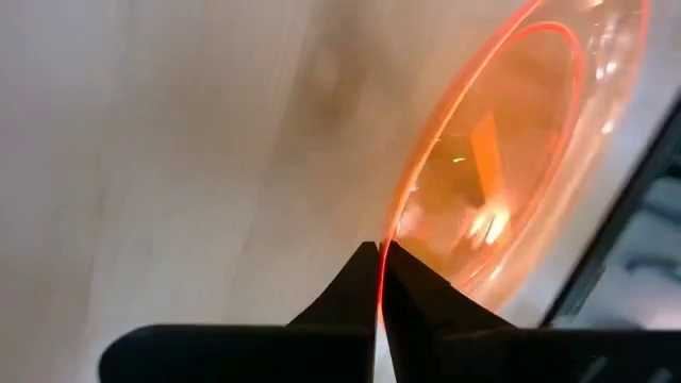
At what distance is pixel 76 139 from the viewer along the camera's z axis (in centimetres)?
9.0

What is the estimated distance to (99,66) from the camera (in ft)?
0.282

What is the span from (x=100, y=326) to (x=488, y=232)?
0.176 metres

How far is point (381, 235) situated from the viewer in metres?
0.148

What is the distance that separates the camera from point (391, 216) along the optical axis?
0.147 m

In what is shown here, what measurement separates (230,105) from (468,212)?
0.123 m

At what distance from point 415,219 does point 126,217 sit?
11.1cm

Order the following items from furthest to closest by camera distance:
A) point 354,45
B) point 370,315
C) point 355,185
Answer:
point 355,185, point 354,45, point 370,315

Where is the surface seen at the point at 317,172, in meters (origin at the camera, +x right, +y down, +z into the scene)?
(-0.009, -0.008, 0.123)

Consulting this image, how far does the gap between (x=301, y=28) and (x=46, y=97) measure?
0.069m

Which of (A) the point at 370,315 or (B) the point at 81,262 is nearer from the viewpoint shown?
(A) the point at 370,315

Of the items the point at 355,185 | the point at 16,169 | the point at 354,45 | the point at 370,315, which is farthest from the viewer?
the point at 355,185

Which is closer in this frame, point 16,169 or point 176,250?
point 16,169

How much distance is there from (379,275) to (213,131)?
0.065 meters

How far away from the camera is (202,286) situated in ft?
0.396

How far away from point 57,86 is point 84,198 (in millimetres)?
30

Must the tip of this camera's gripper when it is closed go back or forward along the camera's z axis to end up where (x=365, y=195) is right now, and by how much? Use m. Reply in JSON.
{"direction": "forward", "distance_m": 0.026}

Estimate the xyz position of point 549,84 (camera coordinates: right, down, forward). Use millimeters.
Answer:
(102, -55, 168)

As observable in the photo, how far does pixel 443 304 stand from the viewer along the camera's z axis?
65 mm

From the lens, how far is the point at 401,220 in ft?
0.493

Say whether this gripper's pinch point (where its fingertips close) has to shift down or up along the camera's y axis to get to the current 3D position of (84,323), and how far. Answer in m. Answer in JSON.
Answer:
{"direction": "down", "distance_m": 0.022}

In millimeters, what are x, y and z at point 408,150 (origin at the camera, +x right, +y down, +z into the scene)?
(26, -18, 137)

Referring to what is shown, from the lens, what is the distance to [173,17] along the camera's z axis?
8.9 cm

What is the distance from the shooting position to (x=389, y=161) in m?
0.135

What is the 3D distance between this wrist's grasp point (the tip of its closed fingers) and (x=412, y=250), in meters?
0.055

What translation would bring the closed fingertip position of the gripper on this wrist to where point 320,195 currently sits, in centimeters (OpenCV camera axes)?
(-1.8, -1.9, 1.8)
